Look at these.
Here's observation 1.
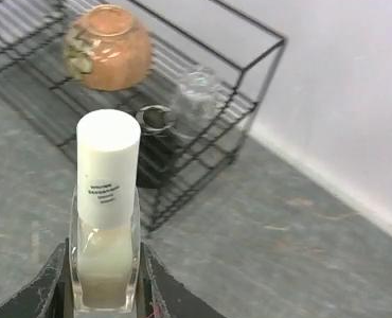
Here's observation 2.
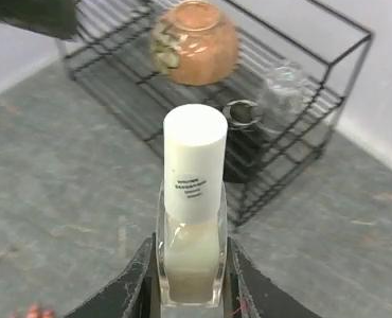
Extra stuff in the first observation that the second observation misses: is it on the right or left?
Right.
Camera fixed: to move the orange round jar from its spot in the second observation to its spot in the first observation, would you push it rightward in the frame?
No.
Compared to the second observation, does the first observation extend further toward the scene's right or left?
Right.
